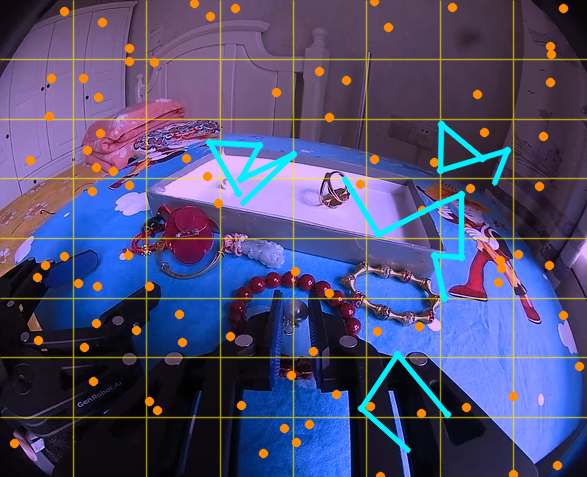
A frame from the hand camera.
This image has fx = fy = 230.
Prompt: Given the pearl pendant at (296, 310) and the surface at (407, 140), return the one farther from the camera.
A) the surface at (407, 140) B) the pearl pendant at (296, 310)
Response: A

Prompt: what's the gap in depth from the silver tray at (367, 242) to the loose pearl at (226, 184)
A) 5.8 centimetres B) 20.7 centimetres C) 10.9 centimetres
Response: C

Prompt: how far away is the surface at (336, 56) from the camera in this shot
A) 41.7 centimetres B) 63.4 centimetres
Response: B

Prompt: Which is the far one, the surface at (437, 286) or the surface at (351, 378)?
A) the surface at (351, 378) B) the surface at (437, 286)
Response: B

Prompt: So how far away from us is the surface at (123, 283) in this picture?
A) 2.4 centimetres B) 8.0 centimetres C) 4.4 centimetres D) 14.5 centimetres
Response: D

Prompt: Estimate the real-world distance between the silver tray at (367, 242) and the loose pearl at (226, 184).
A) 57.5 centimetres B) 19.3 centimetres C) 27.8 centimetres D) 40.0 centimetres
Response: B

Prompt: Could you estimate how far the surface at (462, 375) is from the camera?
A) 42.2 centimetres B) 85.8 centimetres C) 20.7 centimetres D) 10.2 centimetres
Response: D

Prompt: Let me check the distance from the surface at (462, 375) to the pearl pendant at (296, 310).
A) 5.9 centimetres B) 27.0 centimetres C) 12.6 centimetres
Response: C

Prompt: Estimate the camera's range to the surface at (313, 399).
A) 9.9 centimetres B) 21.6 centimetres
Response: A

